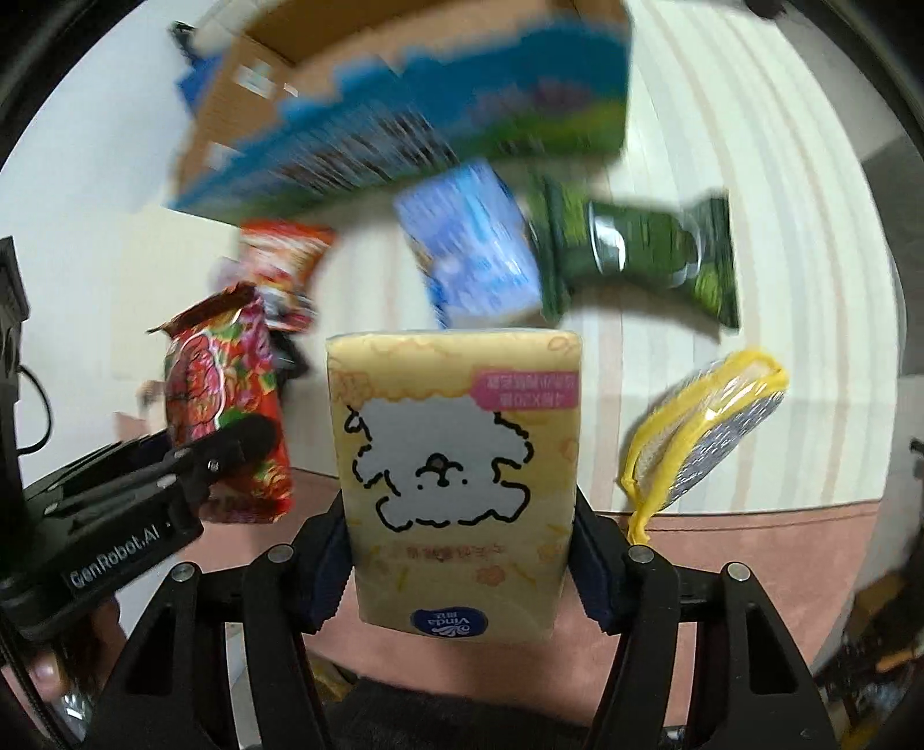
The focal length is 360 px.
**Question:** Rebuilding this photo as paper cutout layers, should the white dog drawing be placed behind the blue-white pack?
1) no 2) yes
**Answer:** 1

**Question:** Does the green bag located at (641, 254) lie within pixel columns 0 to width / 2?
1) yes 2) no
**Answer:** 2

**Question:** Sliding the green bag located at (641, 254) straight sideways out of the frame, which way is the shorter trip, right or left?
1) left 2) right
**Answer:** 2

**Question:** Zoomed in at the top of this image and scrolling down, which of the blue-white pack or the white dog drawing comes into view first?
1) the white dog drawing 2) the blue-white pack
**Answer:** 2

